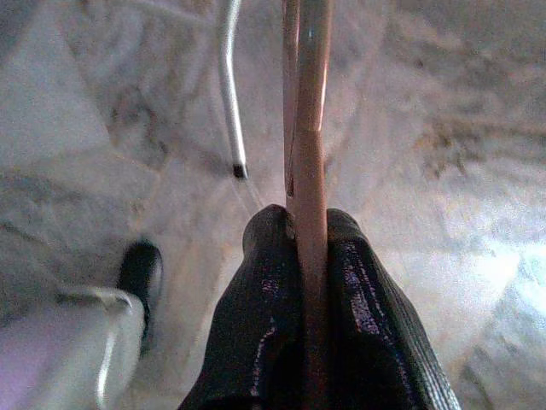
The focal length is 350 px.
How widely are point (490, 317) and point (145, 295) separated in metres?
0.744

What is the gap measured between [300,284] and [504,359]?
3.098 feet

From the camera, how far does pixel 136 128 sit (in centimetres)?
62.6

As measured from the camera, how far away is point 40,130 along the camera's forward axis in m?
0.590

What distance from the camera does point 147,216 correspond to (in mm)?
619

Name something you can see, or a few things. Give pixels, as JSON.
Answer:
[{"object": "thin wooden hanger", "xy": [307, 102]}]

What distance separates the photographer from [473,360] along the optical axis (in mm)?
756

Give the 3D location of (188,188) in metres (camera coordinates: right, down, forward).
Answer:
(-0.157, -0.024, 0.638)

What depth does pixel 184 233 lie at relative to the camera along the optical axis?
0.632 m

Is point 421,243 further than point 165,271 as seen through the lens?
Yes

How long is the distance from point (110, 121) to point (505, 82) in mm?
925

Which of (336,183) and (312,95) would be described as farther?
(336,183)

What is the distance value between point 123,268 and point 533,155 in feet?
3.201

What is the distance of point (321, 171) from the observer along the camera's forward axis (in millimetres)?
79

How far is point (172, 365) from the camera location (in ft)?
1.981

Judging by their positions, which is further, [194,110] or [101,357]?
[194,110]

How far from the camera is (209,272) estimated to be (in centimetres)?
63.1

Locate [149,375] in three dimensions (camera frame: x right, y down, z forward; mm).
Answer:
(-213, 300, 593)
